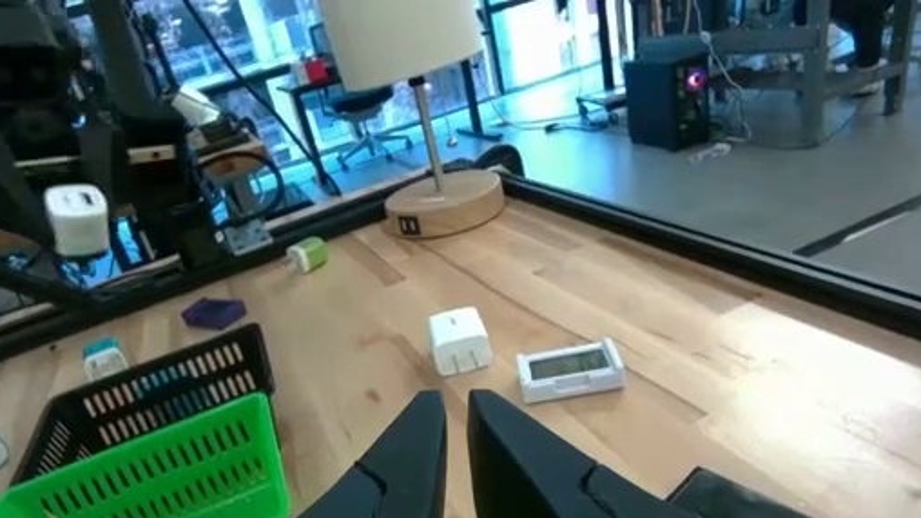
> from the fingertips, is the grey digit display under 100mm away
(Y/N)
N
